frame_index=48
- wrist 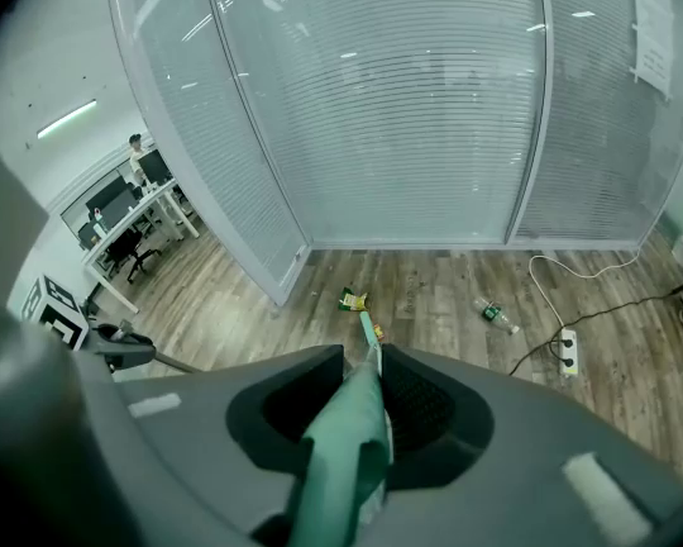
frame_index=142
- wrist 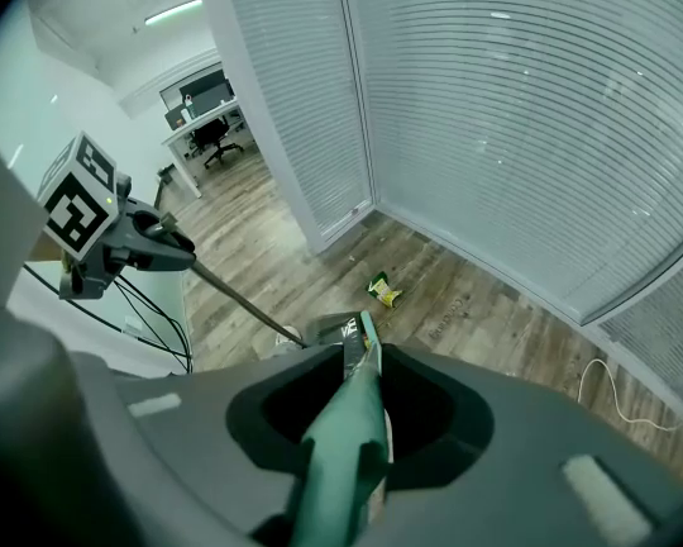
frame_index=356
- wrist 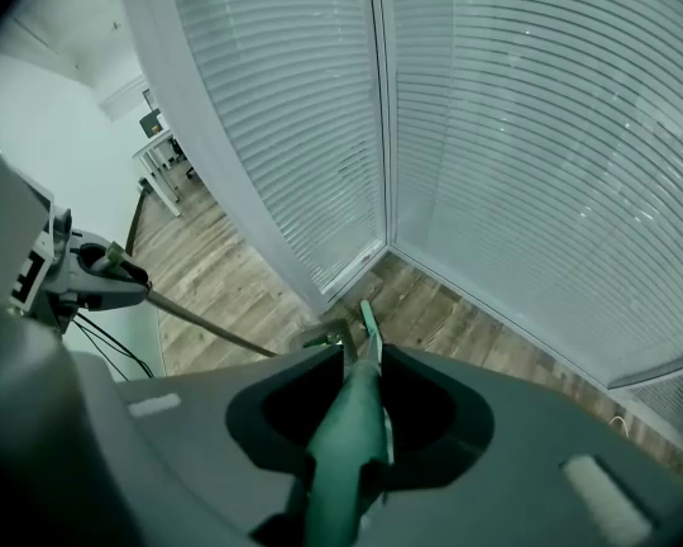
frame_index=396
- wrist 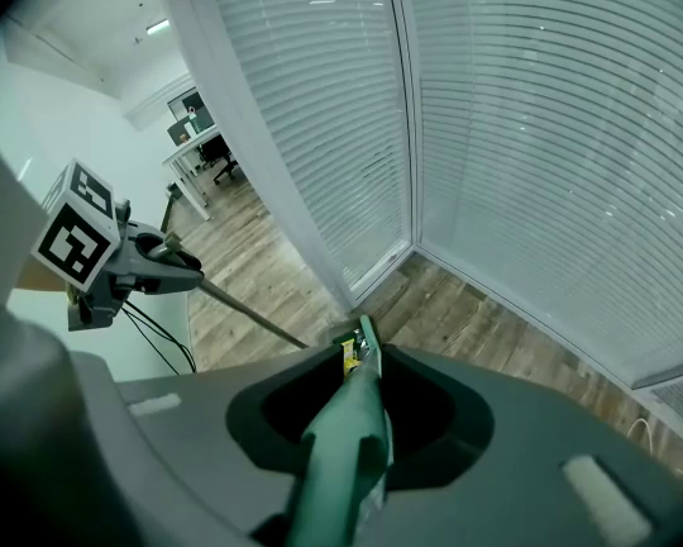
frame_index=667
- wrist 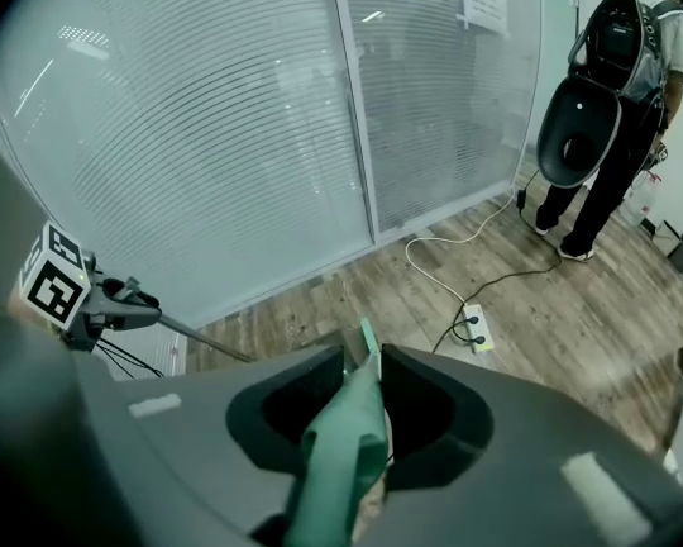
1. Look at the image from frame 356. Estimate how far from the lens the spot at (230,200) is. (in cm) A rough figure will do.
32 cm
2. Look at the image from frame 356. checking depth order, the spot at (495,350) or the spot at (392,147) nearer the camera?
the spot at (392,147)
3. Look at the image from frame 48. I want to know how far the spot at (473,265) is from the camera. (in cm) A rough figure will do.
88 cm
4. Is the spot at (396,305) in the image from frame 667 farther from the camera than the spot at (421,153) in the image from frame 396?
yes
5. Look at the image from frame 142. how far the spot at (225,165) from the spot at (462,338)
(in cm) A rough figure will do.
319 cm
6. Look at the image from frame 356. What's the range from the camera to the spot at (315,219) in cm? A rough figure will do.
53 cm
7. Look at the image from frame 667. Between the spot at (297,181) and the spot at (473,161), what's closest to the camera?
the spot at (297,181)
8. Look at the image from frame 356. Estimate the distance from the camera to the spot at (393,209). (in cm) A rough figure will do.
69 cm
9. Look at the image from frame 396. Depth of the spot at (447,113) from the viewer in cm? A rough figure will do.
35 cm
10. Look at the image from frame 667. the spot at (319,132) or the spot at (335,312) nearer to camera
the spot at (319,132)
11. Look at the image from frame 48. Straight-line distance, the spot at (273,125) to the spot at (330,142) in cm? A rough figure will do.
30 cm
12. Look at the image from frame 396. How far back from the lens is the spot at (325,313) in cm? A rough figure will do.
86 cm
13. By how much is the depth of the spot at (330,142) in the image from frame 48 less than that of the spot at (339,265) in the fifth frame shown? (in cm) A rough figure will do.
28 cm
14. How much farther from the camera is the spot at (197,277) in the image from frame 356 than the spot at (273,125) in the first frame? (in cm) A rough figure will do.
33 cm
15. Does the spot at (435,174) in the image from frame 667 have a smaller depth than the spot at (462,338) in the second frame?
no
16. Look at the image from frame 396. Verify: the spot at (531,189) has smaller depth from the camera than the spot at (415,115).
yes
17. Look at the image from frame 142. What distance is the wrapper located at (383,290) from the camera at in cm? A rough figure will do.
80 cm
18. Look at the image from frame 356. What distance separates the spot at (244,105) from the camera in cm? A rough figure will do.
24 cm
